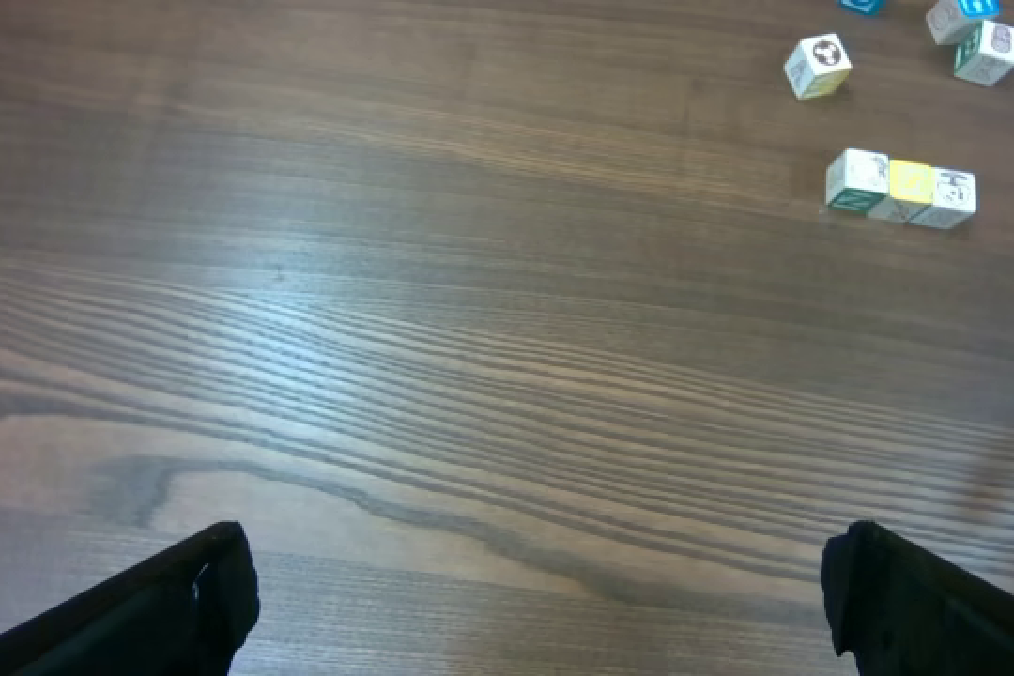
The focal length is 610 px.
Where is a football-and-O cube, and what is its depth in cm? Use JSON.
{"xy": [909, 196], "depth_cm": 40.6}
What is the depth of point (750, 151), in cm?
44.2
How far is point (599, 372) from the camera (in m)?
0.396
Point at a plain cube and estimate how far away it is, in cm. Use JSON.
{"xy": [855, 181], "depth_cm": 40.8}
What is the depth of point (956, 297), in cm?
42.1
